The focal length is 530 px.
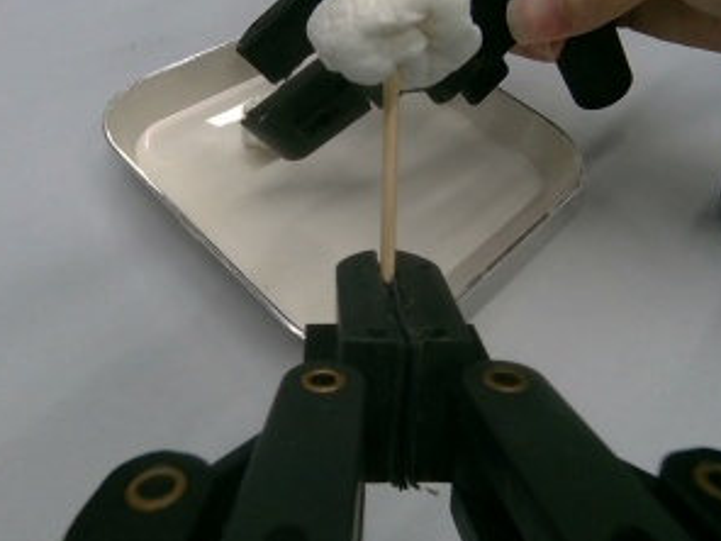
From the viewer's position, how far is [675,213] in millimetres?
238

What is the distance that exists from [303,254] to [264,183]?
37 mm

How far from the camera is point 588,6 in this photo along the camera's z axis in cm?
15.4

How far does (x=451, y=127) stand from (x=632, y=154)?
0.089 meters

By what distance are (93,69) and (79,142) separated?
4.9cm

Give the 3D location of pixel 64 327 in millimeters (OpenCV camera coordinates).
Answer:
(-94, 18, 162)

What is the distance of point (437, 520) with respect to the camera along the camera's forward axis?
0.487 feet

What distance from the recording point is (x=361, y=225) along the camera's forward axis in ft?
0.665

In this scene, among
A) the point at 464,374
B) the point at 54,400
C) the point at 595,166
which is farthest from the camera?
the point at 595,166

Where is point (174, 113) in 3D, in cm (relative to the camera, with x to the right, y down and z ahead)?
(-8.0, -6.7, 22.1)

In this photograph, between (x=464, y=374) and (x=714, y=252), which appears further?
(x=714, y=252)

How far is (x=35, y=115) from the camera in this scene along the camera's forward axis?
212 millimetres

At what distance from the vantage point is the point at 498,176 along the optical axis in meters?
0.231

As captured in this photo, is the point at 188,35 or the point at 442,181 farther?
the point at 188,35

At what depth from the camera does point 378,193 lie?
213mm

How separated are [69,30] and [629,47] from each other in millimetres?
307

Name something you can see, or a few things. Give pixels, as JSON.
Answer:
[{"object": "thin wooden skewer", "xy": [390, 181]}]

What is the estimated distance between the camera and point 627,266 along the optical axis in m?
0.215
